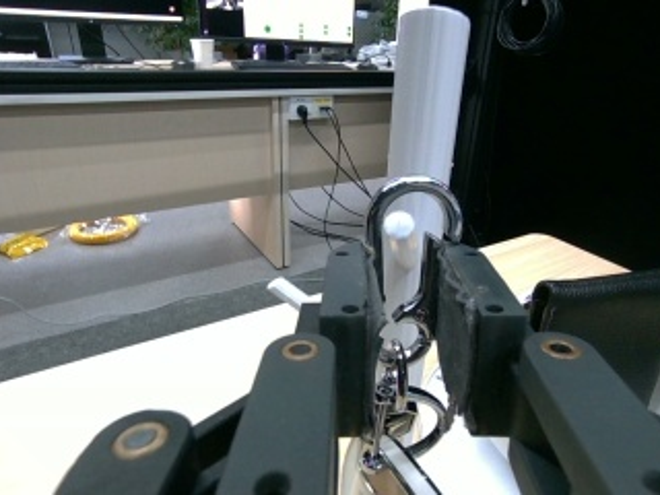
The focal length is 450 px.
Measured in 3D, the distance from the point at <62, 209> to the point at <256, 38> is 1.08 metres.
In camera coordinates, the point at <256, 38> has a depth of 1.99 metres.
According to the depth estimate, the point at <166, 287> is 1.95 metres from the camera.
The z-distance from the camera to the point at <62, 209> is 1.47 metres.
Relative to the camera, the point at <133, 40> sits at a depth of 2.48 metres.
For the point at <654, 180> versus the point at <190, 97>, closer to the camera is the point at <654, 180>.
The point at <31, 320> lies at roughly 1.72 metres from the camera.
